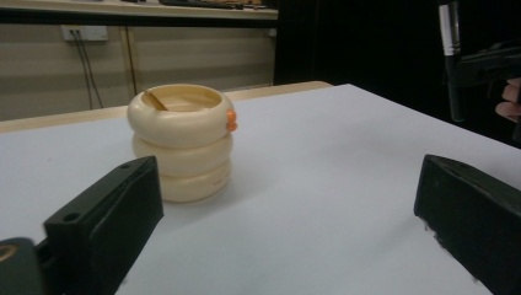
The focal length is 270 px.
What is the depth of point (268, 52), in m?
1.873
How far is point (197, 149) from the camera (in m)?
0.245
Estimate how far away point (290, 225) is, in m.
0.262
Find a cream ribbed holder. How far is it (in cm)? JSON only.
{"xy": [181, 141], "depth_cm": 23.2}
